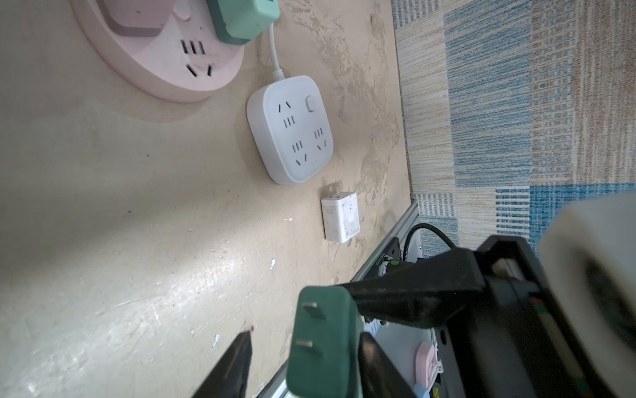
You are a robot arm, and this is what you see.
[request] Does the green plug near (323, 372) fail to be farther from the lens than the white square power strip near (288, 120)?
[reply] yes
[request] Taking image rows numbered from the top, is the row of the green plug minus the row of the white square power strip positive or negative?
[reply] positive
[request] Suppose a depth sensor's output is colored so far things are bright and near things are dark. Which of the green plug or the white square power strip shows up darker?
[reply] the green plug
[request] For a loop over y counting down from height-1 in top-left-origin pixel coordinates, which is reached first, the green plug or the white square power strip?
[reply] the green plug
